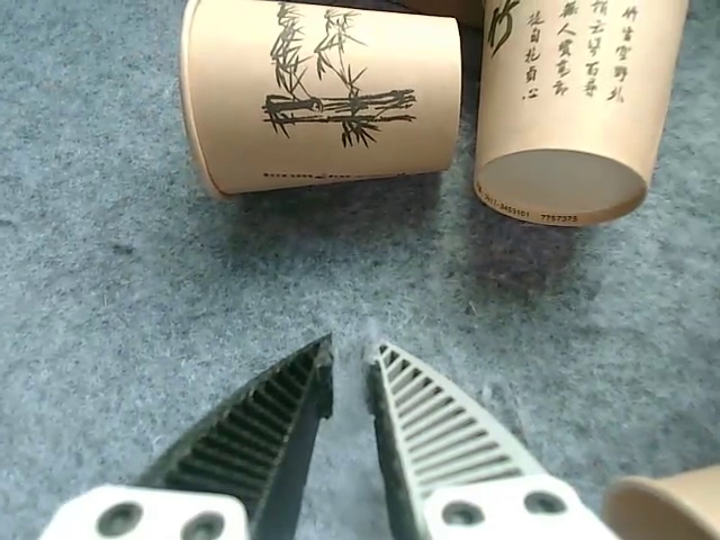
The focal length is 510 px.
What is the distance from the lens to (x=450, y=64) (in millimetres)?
162

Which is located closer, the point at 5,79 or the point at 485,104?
the point at 485,104

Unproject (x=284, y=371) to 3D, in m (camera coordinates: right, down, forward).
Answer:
(-0.018, 0.024, 0.119)

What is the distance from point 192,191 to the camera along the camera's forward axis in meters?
0.22

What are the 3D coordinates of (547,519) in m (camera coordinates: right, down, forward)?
(0.027, 0.035, 0.072)

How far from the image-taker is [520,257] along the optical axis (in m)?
0.19

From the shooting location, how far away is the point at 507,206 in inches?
7.38

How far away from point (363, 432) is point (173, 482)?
97mm

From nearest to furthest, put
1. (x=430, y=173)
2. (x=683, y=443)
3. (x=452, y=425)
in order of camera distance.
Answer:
(x=452, y=425) < (x=683, y=443) < (x=430, y=173)

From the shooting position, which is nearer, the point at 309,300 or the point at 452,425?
the point at 452,425

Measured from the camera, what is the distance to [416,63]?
162 millimetres

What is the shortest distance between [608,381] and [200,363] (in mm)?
142

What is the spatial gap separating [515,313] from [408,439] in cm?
9.6

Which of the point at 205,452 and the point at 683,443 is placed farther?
the point at 683,443

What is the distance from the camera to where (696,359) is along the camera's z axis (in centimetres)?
16.5

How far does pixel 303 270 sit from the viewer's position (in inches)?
7.81

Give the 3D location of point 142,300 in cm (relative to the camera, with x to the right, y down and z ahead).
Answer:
(-8.7, 1.2, 20.4)

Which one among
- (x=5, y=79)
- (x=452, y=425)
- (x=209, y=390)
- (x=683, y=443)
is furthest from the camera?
(x=5, y=79)

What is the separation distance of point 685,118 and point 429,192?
0.10m

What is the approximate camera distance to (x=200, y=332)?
19.5cm

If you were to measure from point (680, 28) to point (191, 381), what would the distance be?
20.2 centimetres

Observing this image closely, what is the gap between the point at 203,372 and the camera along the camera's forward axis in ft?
0.62
